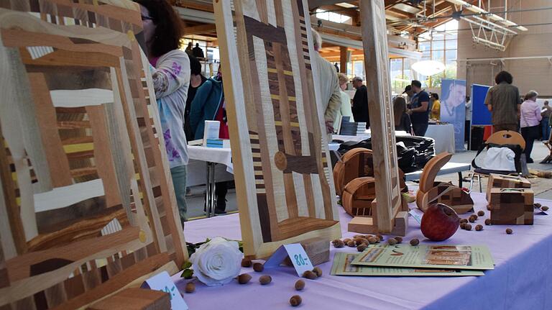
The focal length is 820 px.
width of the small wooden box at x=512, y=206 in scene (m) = 0.1
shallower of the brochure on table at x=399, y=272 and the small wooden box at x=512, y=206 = brochure on table
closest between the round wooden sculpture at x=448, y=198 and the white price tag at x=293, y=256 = white price tag
